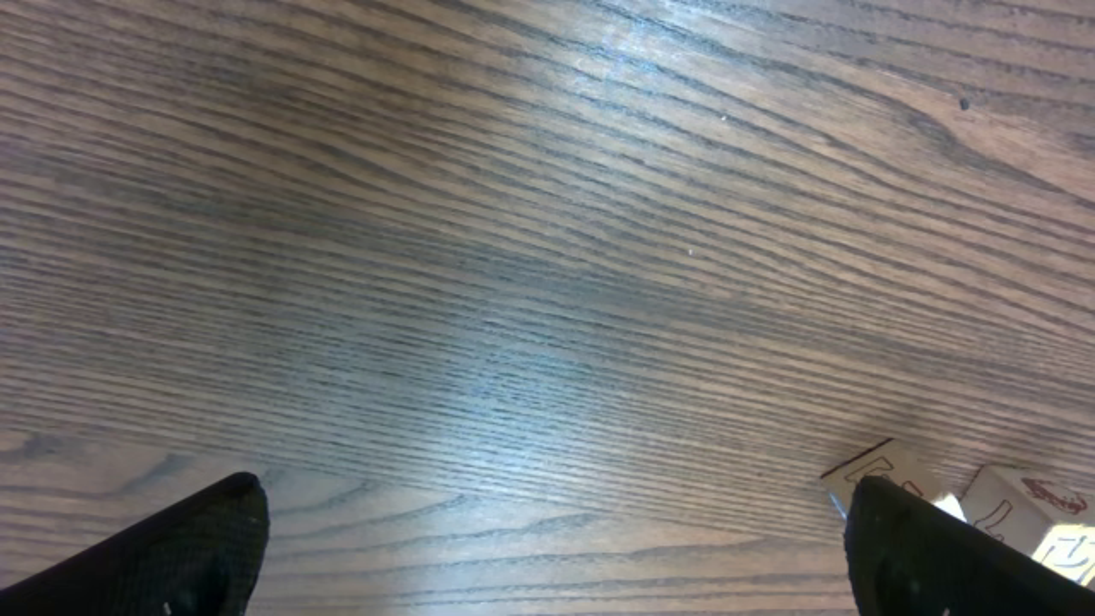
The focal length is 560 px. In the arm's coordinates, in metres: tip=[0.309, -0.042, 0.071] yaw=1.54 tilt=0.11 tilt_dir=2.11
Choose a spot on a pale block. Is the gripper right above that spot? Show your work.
Pale block: at (1020, 505)
Going straight down, the gripper lands at: (523, 317)
Error right in the picture ≈ 0.175 m
Error up in the picture ≈ -0.072 m
Picture right, in the arm's axes = (cos(yaw), sin(yaw)) = (cos(1.54), sin(1.54)) = (0.031, 1.000)
Picture up, in the arm's axes = (-sin(yaw), cos(yaw)) = (-1.000, 0.031)
Move = error right × picture right + error up × picture up = 0.175 × (0.031, 1.000) + (-0.072) × (-1.000, 0.031) = (0.077, 0.173) m
Target = tip + move = (0.309, -0.042) + (0.077, 0.173) = (0.386, 0.131) m
Length of the move = √(0.077² + 0.173²) = 0.189 m
Lined up (within 0.02 m)? 0.189 ≥ 0.02, so no
